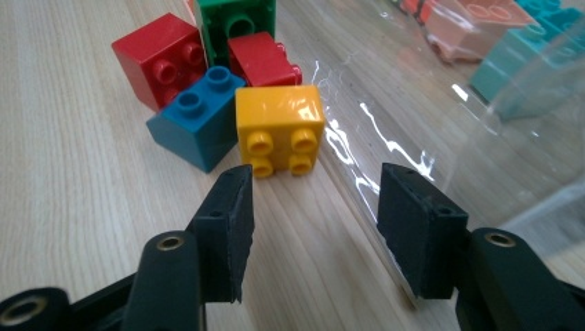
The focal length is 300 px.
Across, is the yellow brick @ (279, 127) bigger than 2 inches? No.
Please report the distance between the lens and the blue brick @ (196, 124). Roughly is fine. Looks like 11 centimetres.
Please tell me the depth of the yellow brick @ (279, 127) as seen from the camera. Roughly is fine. Looks like 11 centimetres.
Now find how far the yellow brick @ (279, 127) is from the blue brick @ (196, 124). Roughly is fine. About 3 centimetres apart.
